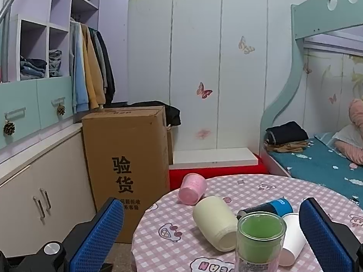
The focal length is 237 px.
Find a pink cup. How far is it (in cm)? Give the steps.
Position in the image: (192, 189)
Endpoints: (186, 204), (198, 174)
Size in the image = √((198 - 186)² + (204 - 174)²) = 32 px
Actual size ≈ 8.4 cm
Distance from the camera = focal length × actual size / size in the image = 237 × 8.4 / 32 = 62.2 cm
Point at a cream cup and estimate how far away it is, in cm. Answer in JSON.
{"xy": [215, 229], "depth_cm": 39.7}
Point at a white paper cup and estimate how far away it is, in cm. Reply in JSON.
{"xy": [290, 244], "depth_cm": 35.1}
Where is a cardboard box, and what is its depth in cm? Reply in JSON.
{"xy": [128, 164], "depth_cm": 119.0}
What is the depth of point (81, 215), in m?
1.063
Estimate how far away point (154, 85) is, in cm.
178.0
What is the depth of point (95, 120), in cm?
110.7
